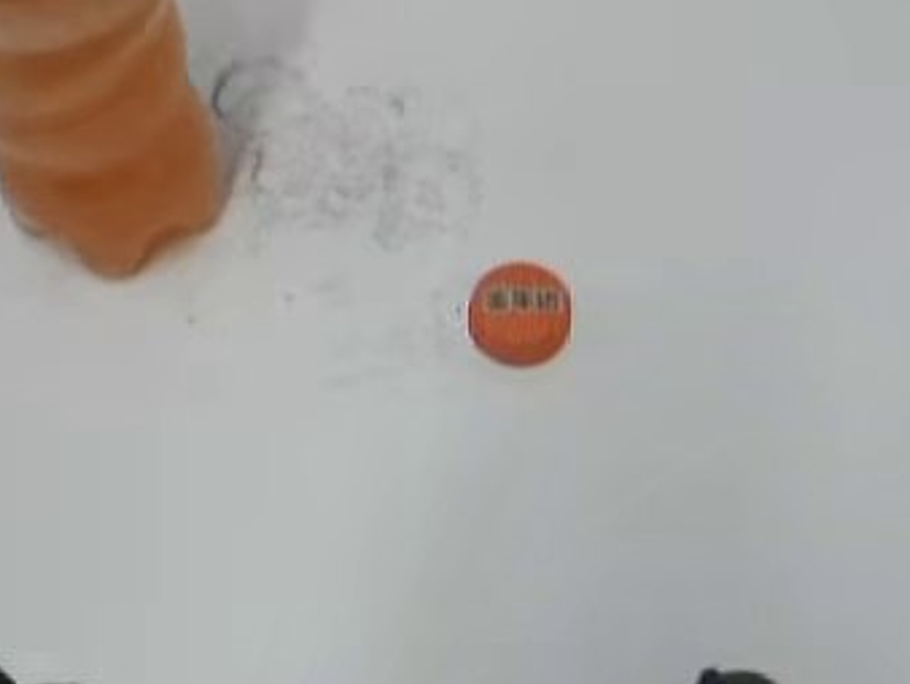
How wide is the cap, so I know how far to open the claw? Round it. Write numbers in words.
three centimetres
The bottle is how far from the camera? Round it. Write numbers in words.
thirty-two centimetres
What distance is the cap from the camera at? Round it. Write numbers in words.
thirty-six centimetres
